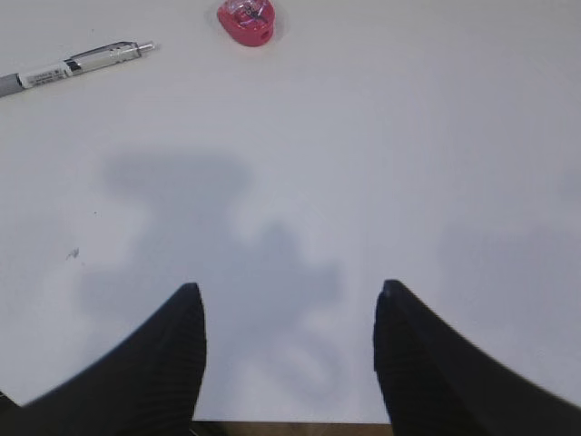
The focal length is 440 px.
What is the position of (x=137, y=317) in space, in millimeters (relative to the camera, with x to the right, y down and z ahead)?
(-98, 74, 284)

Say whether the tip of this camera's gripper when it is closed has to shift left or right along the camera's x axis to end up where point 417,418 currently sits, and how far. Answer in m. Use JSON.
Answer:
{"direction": "right", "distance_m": 0.026}

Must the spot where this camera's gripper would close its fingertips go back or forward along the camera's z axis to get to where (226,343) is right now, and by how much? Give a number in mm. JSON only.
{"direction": "forward", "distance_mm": 163}

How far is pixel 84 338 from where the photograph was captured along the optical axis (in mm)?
278

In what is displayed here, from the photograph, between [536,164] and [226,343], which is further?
[536,164]

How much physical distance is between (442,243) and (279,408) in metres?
0.154

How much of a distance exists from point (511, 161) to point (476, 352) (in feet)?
0.953

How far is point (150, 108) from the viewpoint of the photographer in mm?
325

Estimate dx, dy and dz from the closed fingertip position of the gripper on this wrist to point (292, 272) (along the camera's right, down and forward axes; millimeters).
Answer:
(1, 23, 178)

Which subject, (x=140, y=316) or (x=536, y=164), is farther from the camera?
(x=536, y=164)

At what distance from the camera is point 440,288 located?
0.304 meters

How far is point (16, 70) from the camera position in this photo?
32.4 centimetres

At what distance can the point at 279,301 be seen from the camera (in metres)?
0.294

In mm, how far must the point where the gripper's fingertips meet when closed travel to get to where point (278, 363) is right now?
180

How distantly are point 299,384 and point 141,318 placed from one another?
108 mm

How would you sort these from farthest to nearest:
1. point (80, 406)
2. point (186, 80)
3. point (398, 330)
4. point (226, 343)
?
point (186, 80), point (226, 343), point (398, 330), point (80, 406)

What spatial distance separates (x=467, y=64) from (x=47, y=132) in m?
0.318

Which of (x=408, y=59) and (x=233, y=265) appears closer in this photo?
(x=233, y=265)

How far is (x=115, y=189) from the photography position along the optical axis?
30.6cm

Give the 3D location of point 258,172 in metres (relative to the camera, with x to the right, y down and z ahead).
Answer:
(-0.024, -0.021, 0.317)

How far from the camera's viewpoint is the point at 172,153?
0.316 metres

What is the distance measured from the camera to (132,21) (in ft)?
1.126

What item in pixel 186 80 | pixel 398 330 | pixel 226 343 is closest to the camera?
pixel 398 330

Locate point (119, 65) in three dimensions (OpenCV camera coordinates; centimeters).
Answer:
(-12.8, -10.0, 33.2)

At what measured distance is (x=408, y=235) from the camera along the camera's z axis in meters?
0.313

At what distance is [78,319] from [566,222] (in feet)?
1.118

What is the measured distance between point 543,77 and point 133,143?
0.321 m
